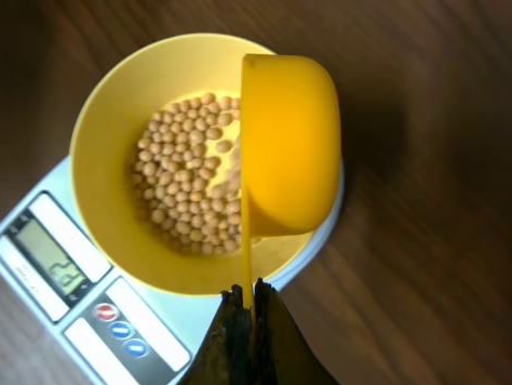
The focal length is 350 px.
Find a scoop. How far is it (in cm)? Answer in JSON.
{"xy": [291, 111], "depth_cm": 9.8}
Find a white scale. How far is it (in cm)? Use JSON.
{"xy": [130, 329], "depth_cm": 21.4}
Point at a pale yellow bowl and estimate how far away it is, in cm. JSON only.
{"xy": [187, 65], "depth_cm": 17.4}
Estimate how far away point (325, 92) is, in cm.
10.3
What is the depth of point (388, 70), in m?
0.244
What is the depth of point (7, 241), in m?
0.224
